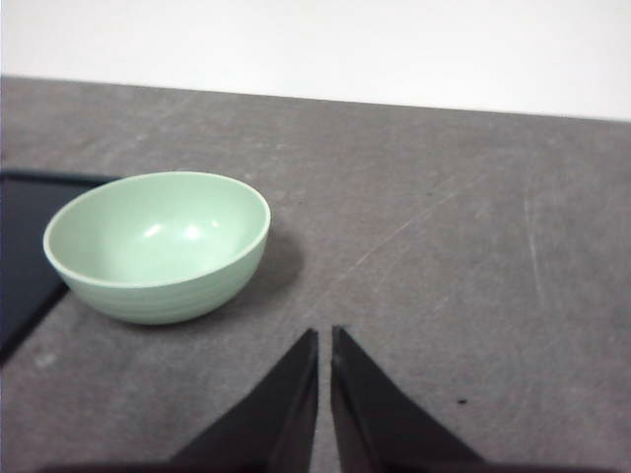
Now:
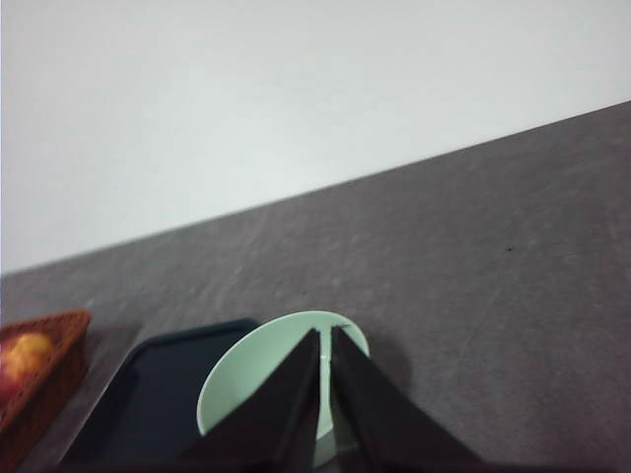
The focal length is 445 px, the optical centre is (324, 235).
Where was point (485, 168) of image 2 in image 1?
[427, 127]
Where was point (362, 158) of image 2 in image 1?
[312, 78]
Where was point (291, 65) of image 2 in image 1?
out of view
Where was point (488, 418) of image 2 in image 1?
[368, 320]
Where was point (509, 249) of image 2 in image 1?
[429, 194]
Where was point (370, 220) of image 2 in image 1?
[301, 135]
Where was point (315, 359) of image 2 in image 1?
on the gripper
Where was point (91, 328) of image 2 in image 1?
out of view
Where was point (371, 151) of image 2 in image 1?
[323, 74]
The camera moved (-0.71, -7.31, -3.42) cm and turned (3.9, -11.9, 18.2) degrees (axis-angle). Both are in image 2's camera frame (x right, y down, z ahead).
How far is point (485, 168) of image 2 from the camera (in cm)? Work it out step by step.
Same point in image 1: (427, 127)
Lens distortion: small
With the camera's turn undone = (427, 127) rotated by (-3.9, 11.9, -18.2) degrees = (489, 110)
Disparity in y = 110 - 168 = -58 px
Pixels from centre = 110 - 235 = -125 px
Depth = (focal length · move down - pixels from centre · move ahead) / disparity = (445 · (-7.31) - (-125) · (-3.42)) / (-58) = (-3252.95 - 427.5) / (-58) = -3680.45 / (-58) = 63.5 cm
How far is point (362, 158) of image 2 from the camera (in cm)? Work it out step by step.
Same point in image 1: (312, 78)
Lens distortion: small
With the camera's turn undone = (312, 78) rotated by (-3.9, 11.9, -18.2) degrees = (360, 107)
Disparity in y = 107 - 158 = -51 px
Pixels from centre = 107 - 235 = -128 px
Depth = (focal length · move down - pixels from centre · move ahead) / disparity = (445 · (-7.31) - (-128) · (-3.42)) / (-51) = (-3252.95 - 437.76) / (-51) = -3690.71 / (-51) = 72.4 cm
